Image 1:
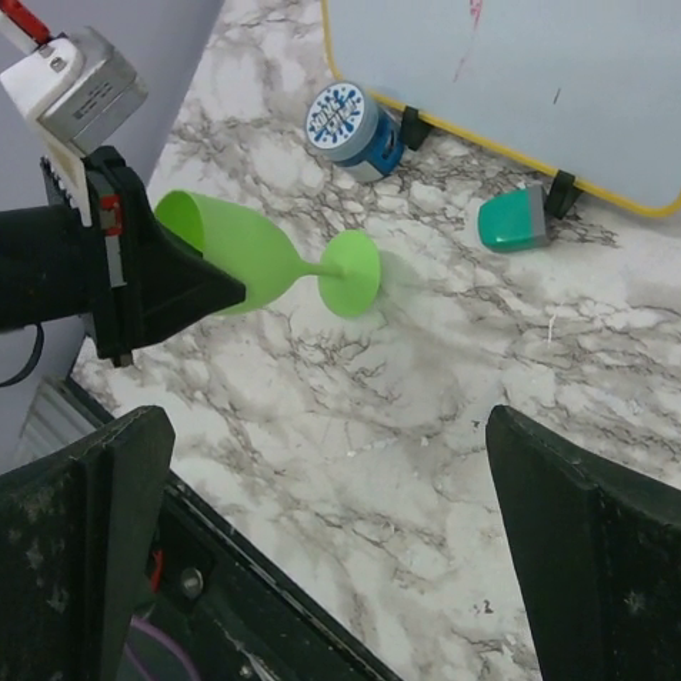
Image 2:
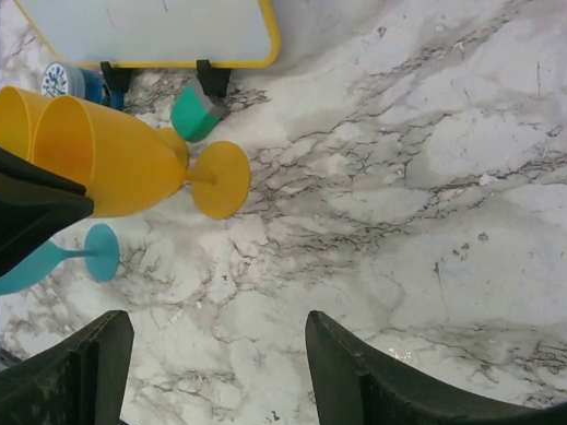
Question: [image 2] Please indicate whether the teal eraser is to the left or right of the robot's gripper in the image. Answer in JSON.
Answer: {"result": "left"}

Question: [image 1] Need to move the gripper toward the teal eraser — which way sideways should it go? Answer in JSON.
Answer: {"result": "right"}

